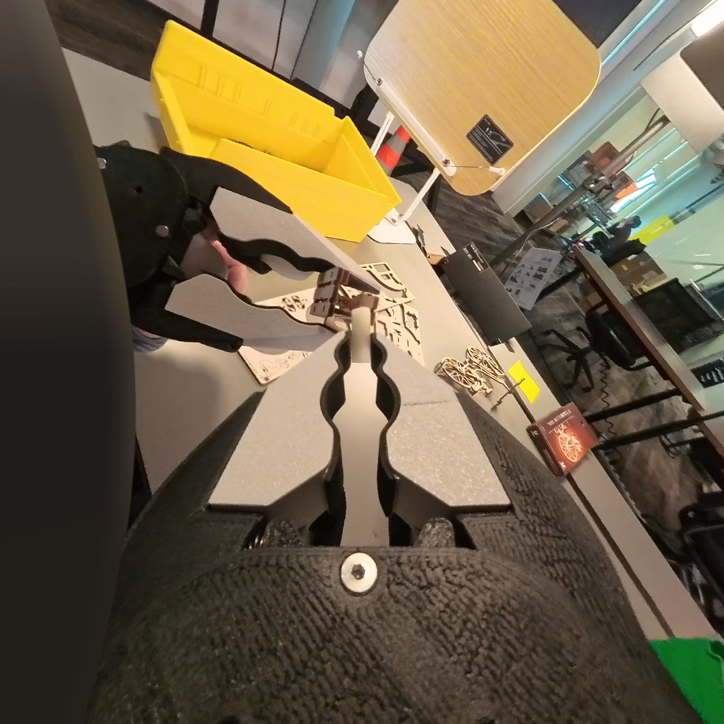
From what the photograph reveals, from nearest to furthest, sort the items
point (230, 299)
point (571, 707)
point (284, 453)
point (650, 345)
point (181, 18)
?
point (571, 707), point (284, 453), point (230, 299), point (650, 345), point (181, 18)

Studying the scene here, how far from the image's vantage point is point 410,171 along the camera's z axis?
7.094 feet

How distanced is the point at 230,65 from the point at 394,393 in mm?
553

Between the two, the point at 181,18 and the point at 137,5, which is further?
the point at 181,18

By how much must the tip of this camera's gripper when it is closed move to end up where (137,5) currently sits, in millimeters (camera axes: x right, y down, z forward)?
(-1341, -2111, 1659)

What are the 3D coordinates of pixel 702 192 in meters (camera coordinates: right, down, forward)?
(5.031, -2.509, 4.486)

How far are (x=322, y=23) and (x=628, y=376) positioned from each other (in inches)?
199.69

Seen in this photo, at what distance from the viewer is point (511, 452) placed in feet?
0.249

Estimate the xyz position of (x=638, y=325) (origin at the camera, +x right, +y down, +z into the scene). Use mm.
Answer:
(1676, -221, 1843)

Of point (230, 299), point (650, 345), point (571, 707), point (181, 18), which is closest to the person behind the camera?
point (571, 707)

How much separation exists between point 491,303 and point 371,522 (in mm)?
586

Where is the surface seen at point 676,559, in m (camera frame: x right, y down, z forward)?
(1.801, 1.133, 1.741)

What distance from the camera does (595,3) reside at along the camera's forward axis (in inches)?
56.19

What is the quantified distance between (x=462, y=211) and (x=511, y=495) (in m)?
4.132

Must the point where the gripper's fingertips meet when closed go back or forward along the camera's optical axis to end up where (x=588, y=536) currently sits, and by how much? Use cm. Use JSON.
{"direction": "back", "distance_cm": 9.4}

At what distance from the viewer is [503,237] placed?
13.269 feet

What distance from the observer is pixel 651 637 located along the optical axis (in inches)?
17.97

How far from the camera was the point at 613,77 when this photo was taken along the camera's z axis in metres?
3.710

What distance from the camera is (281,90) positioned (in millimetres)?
459

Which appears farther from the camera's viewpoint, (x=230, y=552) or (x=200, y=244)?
(x=200, y=244)

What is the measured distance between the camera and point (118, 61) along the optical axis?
148.6 centimetres

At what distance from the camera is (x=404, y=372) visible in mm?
105

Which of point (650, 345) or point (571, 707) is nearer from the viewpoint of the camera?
point (571, 707)

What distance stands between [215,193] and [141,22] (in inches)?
107.44

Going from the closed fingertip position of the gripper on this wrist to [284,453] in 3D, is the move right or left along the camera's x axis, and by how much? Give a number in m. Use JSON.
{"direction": "left", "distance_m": 0.019}

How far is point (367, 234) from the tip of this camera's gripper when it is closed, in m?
0.484
